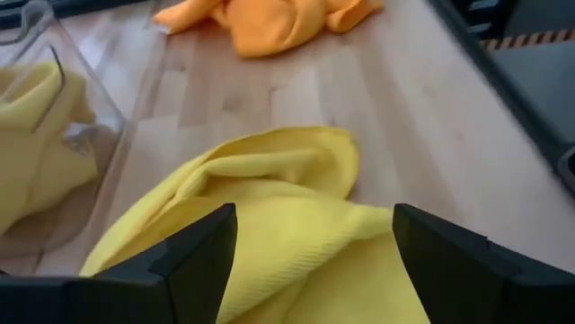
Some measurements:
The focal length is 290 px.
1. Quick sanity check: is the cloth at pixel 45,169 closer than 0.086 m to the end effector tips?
no
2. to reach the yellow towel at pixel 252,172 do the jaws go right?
no
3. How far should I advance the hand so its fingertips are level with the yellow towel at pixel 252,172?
around 78 mm
